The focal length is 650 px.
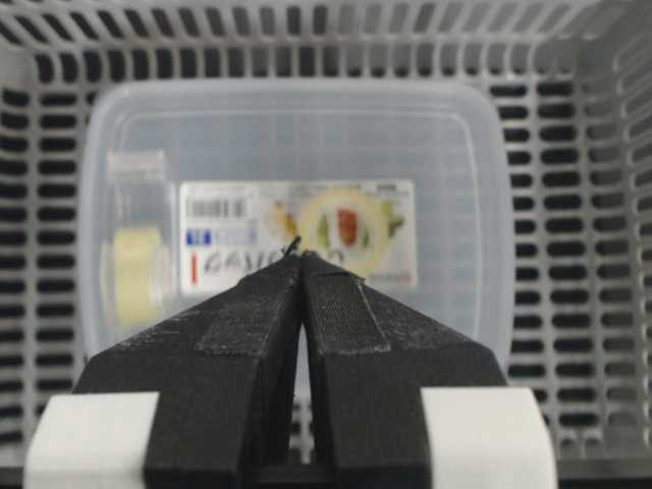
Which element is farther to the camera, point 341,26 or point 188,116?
point 341,26

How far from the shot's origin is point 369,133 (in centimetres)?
31.9

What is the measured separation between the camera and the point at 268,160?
0.316m

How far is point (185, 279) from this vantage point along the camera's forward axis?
30.6 centimetres

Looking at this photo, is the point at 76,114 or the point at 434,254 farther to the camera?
the point at 76,114

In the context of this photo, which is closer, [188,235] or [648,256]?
[188,235]

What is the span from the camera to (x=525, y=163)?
1.310ft

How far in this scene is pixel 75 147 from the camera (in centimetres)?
39.1

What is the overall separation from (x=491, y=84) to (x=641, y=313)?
161mm

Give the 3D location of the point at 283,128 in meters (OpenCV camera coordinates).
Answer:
(-0.015, -0.055, 0.319)

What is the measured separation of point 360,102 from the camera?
322 mm

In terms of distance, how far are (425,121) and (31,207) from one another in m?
0.233

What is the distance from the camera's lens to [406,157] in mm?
318

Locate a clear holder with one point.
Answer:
[136,272]

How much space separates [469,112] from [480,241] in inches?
2.55

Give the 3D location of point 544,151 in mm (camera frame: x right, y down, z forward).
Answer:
(143, -55, 401)

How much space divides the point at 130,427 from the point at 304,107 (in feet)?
0.901

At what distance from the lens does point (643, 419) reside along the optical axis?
0.088 m
